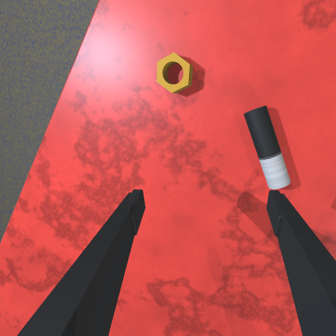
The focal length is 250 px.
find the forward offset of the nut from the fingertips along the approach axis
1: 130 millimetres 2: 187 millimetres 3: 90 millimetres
3

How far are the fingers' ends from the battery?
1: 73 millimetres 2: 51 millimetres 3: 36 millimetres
1

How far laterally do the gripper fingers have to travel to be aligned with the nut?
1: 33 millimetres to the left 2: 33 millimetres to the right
1

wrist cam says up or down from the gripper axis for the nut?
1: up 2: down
1

